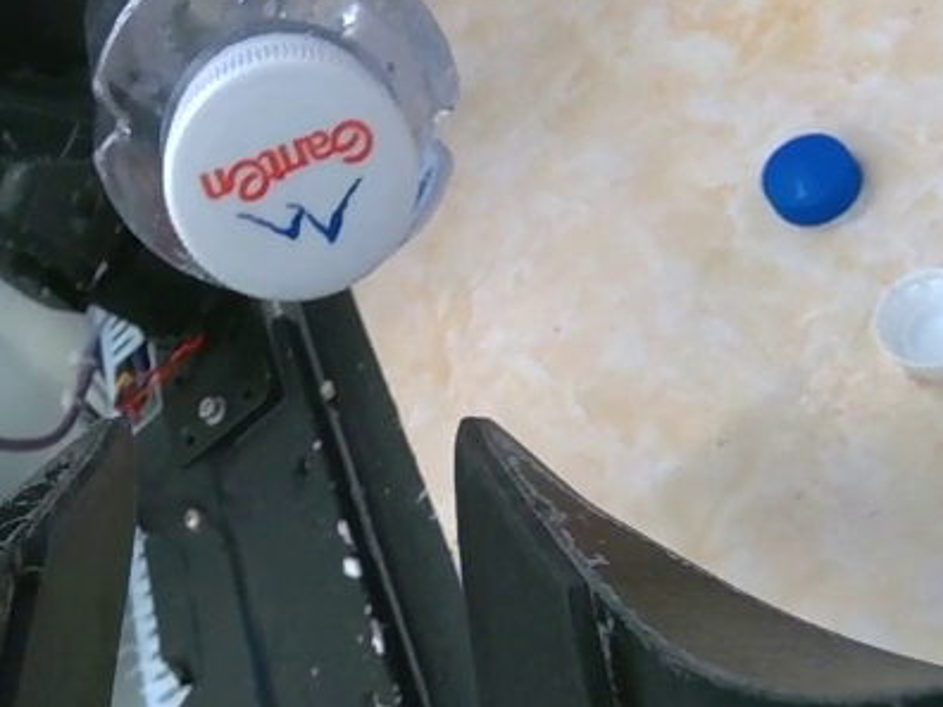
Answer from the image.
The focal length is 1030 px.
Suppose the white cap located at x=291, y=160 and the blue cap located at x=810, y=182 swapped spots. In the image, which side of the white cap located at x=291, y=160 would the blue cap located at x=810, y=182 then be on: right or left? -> left
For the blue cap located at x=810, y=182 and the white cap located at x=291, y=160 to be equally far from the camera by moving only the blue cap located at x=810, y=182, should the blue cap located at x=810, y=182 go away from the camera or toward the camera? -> toward the camera
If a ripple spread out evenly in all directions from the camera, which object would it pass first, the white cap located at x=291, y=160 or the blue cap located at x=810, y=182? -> the white cap
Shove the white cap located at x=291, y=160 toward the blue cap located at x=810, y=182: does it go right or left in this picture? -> right
